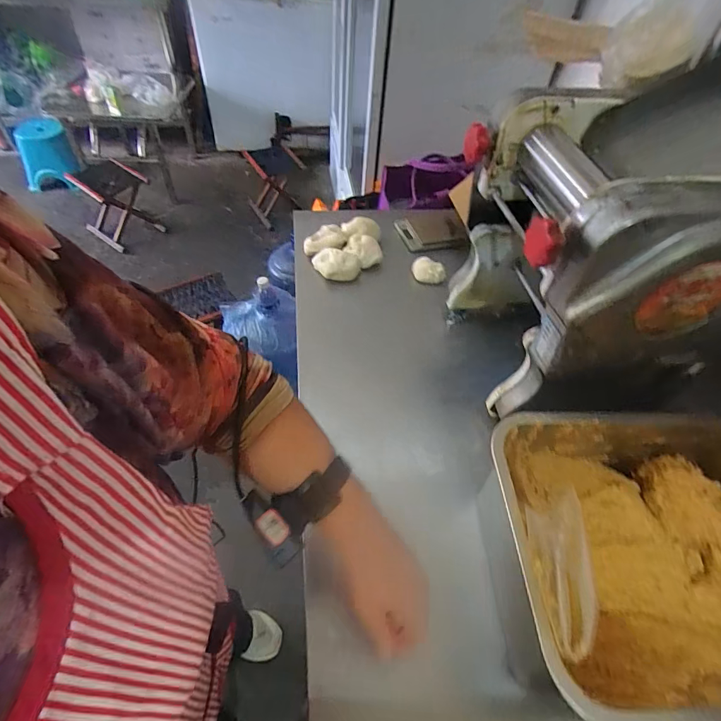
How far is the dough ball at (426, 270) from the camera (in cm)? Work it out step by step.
Edges: (411, 270), (445, 270)
Real size ≈ 6.9 cm
Size in pixels = 445 − 411 = 34 px
Focal length ≈ 410 px
Depth = focal length × real size / size in pixels = 410 × 6.9 / 34 = 83.2 cm
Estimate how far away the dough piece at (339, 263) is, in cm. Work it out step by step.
Edges: (311, 261), (361, 268)
Real size ≈ 9.9 cm
Size in pixels = √((361 − 311)² + (268 − 261)²) = 50 px
Depth = focal length × real size / size in pixels = 410 × 9.9 / 50 = 81.2 cm
